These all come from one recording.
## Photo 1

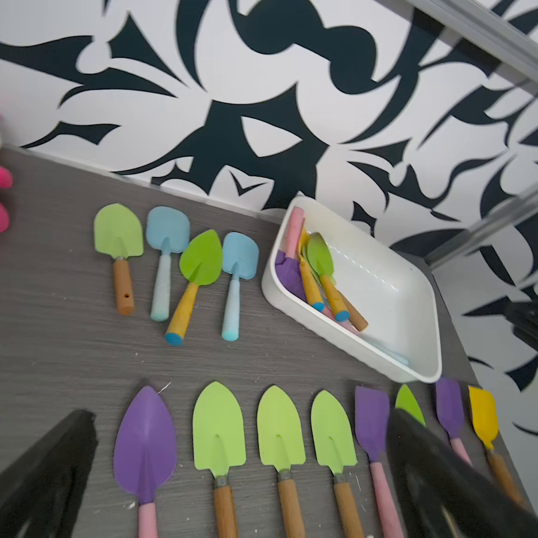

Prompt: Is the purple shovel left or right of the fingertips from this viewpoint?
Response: left

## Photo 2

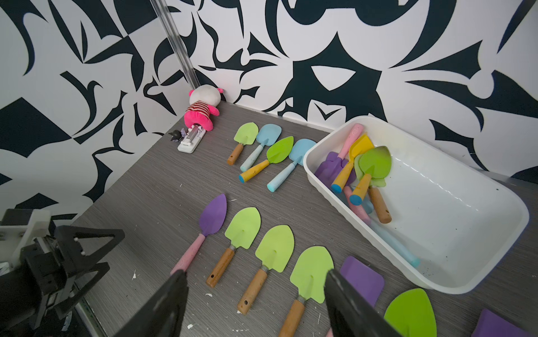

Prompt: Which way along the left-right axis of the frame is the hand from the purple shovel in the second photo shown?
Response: left

